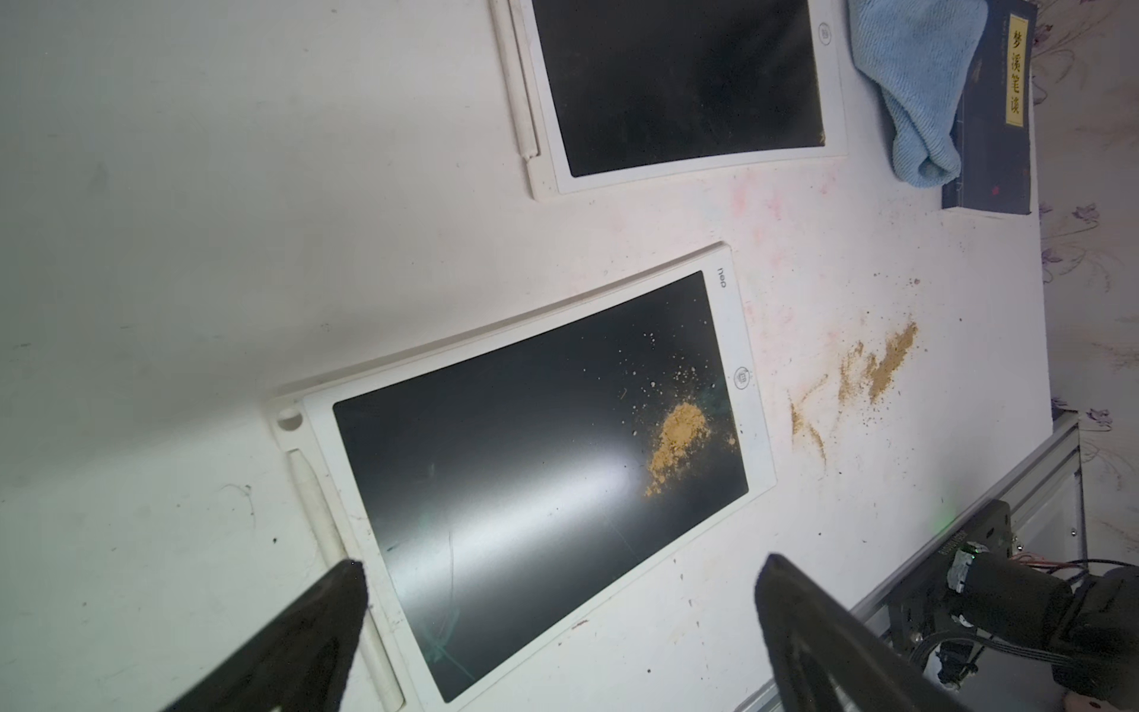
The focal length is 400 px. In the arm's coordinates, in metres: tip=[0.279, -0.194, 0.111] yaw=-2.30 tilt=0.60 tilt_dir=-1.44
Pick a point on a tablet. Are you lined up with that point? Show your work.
Tablet: pixel (524, 461)
Spot straight below the gripper: (474, 458)
Offset right in the image ≈ 0.025 m
Offset up in the image ≈ -0.004 m
Image right, in the arm's axes = (cos(yaw), sin(yaw)) = (cos(-2.30), sin(-2.30)) = (-0.666, -0.746)
Image up, in the arm's axes = (-sin(yaw), cos(yaw)) = (0.746, -0.666)
Move = offset right × image right + offset up × image up = 0.025 × (-0.666, -0.746) + (-0.004) × (0.746, -0.666) = (-0.020, -0.016) m
Target = tip + move = (0.279, -0.194) + (-0.020, -0.016) = (0.259, -0.210) m
Length of the move = √((-0.020)² + (-0.016)²) = 0.026 m
Lined up (within 0.02 m)? 0.026 ≥ 0.02, so no
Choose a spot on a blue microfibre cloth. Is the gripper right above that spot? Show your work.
Blue microfibre cloth: pixel (915, 40)
Spot straight below the gripper: (474, 458)
Offset right in the image ≈ 0.307 m
Offset up in the image ≈ 0.250 m
Image right, in the arm's axes = (cos(yaw), sin(yaw)) = (cos(-2.30), sin(-2.30)) = (-0.666, -0.746)
Image up, in the arm's axes = (-sin(yaw), cos(yaw)) = (0.746, -0.666)
Move = offset right × image right + offset up × image up = 0.307 × (-0.666, -0.746) + 0.250 × (0.746, -0.666) = (-0.018, -0.396) m
Target = tip + move = (0.279, -0.194) + (-0.018, -0.396) = (0.261, -0.590) m
Length of the move = √((-0.018)² + (-0.396)²) = 0.396 m
Lined up (within 0.02 m)? 0.396 ≥ 0.02, so no
